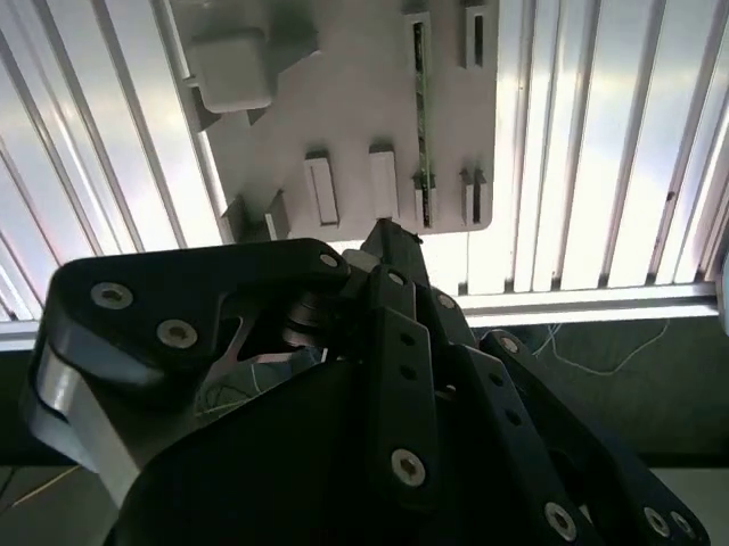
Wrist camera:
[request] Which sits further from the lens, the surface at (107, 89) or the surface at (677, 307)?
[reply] the surface at (677, 307)
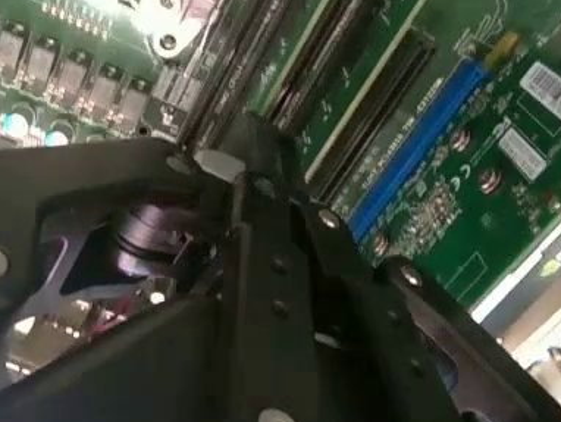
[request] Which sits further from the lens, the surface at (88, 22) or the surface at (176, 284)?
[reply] the surface at (88, 22)
